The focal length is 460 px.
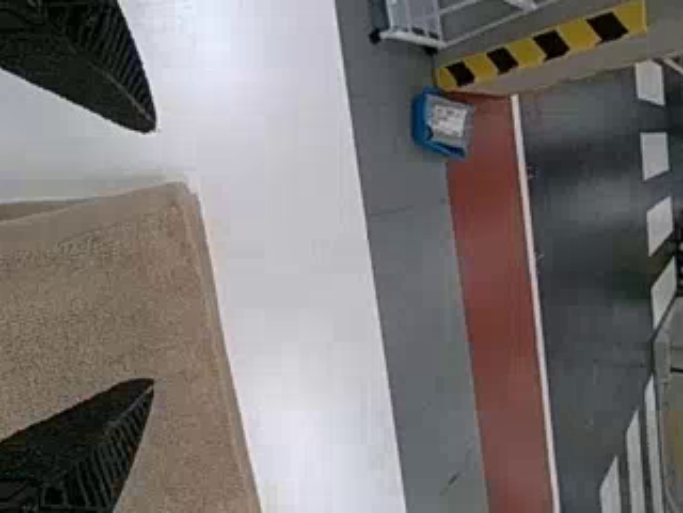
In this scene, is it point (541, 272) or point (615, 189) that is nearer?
point (541, 272)

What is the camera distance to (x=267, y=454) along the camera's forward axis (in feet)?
1.146

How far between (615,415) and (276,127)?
494.5cm

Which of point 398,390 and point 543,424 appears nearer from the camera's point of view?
point 398,390

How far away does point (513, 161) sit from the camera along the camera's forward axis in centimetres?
266.4

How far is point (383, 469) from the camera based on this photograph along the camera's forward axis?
0.447 metres

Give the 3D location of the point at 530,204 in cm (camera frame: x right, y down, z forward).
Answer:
(116.8, -32.4, 284.9)

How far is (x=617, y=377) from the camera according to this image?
4.390m

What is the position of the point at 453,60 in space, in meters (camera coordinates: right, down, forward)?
(0.477, -0.832, 1.957)

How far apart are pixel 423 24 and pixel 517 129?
1.143m

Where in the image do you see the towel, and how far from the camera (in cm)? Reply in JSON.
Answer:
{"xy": [90, 298], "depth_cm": 25.4}

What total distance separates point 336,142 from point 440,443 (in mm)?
1895

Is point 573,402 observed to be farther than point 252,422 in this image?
Yes

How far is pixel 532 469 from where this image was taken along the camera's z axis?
2.779m

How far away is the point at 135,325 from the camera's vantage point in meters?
0.271

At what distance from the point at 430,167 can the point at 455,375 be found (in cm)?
94.5

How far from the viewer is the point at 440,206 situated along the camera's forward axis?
2053 mm

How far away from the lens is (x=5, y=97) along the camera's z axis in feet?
0.756
